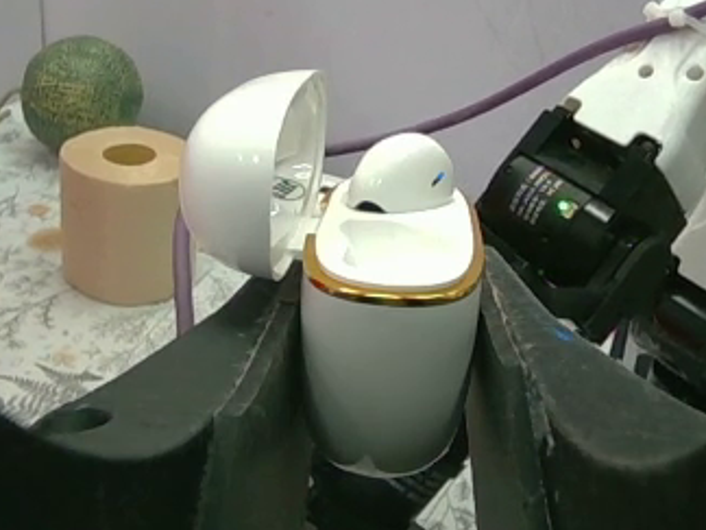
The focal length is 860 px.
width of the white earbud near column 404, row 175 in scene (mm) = 15
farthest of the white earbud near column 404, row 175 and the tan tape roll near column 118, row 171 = tan tape roll
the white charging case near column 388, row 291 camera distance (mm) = 107
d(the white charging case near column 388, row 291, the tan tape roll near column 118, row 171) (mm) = 570
